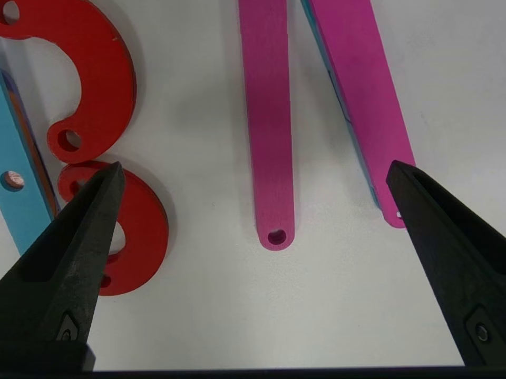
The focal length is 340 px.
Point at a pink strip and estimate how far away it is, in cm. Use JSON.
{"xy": [270, 121], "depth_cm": 14.7}
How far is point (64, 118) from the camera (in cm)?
14.6
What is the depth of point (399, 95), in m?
0.151
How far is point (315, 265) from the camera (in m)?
0.184
